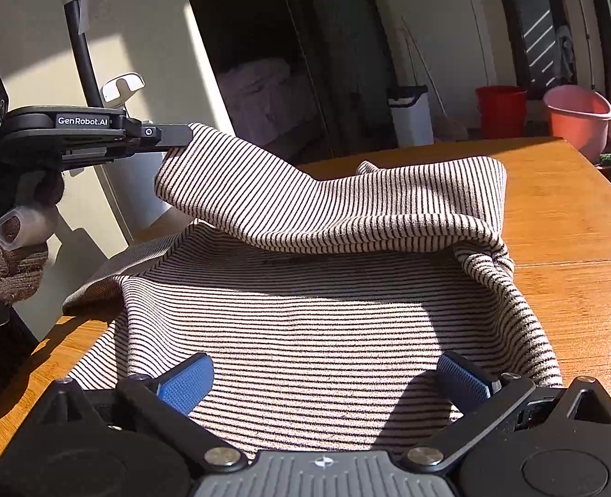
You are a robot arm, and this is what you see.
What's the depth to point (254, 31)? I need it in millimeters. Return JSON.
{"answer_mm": 1822}
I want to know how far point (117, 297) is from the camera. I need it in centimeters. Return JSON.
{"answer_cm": 27.9}
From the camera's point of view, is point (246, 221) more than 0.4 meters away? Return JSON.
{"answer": false}
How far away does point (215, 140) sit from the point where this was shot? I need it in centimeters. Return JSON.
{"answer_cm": 24.8}
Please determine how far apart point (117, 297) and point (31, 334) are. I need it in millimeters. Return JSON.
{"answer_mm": 481}
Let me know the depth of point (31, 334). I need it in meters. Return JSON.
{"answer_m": 0.524}
